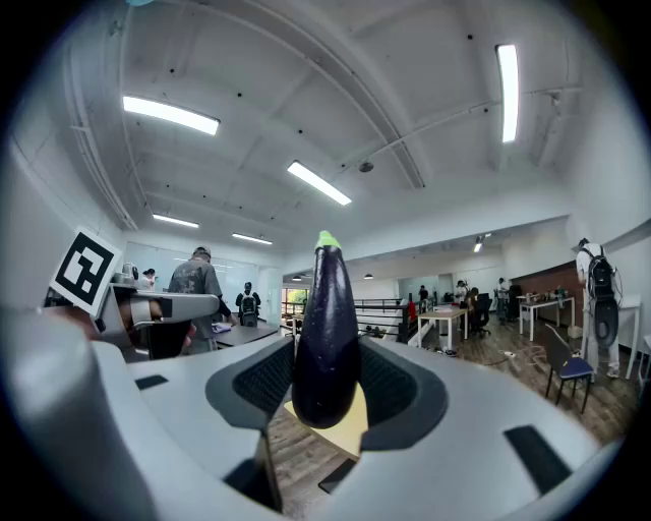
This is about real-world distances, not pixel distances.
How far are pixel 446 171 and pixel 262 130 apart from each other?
3.649 metres

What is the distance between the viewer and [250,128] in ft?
6.428

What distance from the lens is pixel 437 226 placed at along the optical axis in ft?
8.754

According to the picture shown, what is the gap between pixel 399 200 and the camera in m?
3.351

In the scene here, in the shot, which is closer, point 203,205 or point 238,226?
point 203,205

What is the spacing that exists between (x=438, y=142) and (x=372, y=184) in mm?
1667

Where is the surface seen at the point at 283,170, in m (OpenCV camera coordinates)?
(-0.971, -1.998, 3.000)

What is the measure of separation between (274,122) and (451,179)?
359.5 centimetres

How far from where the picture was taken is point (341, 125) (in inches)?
78.41

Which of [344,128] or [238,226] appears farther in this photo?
[238,226]

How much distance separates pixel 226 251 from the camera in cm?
492.7

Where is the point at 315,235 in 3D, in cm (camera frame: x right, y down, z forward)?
(-41.4, -91.4, 529.2)

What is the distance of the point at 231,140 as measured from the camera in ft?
6.976

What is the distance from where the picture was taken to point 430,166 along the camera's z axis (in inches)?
96.66

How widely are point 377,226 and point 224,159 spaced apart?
12.572ft

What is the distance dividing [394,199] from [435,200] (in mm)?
993

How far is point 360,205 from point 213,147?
12.427 feet

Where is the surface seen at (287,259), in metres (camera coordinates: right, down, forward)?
(-1.704, -0.072, 6.352)

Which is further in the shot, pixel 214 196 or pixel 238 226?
pixel 238 226

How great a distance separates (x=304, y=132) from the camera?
2134 millimetres

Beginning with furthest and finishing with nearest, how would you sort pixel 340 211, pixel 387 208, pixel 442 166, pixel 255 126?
pixel 340 211
pixel 387 208
pixel 442 166
pixel 255 126

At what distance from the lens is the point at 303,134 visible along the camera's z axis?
2.171 metres

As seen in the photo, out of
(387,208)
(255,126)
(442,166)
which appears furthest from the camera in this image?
(387,208)
